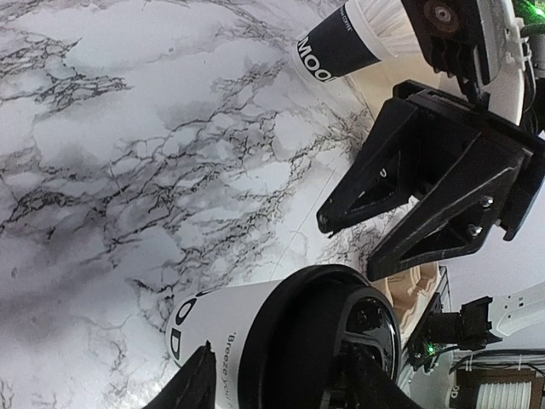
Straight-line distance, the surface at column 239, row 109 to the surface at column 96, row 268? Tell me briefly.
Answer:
approx 0.176 metres
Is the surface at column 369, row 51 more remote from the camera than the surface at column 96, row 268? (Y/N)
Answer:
Y
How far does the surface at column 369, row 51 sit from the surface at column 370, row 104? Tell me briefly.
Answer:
Straight line: 0.189 metres.
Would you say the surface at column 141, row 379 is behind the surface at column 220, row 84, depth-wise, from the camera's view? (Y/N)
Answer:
N
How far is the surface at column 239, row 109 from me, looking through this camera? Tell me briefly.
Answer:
About 0.245 metres from the camera.
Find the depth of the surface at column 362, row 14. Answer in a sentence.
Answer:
The camera is 0.237 metres from the surface at column 362, row 14.
